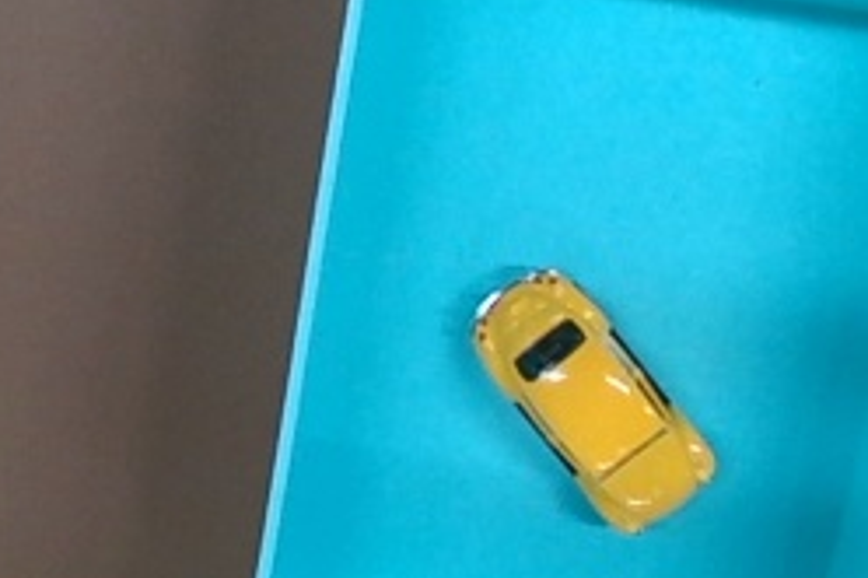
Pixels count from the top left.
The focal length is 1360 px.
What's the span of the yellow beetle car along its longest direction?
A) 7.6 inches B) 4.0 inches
B) 4.0 inches
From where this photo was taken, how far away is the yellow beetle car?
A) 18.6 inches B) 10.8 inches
A) 18.6 inches
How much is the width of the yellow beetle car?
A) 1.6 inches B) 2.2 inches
A) 1.6 inches
